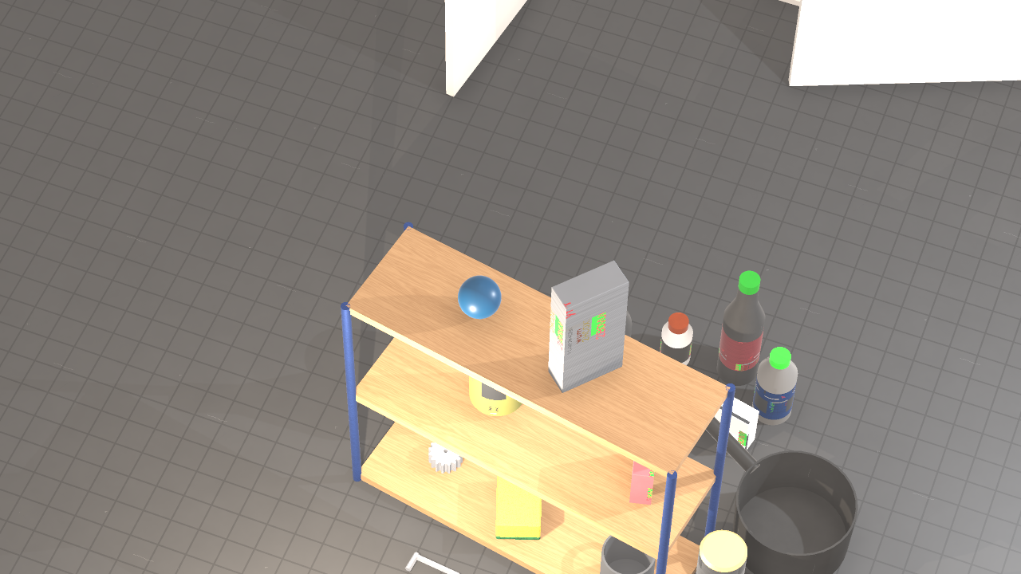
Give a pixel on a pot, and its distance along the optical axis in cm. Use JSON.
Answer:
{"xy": [791, 510], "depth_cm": 387.9}

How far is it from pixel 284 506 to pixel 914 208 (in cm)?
109.1

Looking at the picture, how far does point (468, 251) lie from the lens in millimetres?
4140

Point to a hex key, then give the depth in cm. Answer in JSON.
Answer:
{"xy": [429, 563], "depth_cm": 382.0}

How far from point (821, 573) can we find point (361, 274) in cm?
84.5

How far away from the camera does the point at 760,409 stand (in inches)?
155.35

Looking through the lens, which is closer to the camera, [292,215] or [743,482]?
[743,482]

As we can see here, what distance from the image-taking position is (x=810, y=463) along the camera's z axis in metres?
3.844

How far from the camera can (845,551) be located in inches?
150.19

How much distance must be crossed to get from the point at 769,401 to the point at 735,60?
694 mm

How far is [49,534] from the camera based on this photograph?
384.8 centimetres

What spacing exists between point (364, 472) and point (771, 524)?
0.587 meters

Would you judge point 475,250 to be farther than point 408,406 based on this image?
Yes

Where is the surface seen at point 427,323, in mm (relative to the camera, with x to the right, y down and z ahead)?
(-109, 47, 3536)

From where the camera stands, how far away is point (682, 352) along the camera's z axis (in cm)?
398.6

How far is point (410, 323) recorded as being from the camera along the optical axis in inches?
139.20

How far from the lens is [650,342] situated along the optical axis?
4.048 m

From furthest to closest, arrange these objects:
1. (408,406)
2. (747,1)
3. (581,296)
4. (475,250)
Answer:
(747,1) → (475,250) → (408,406) → (581,296)

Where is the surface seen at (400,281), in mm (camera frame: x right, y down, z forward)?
(-146, -8, 3574)
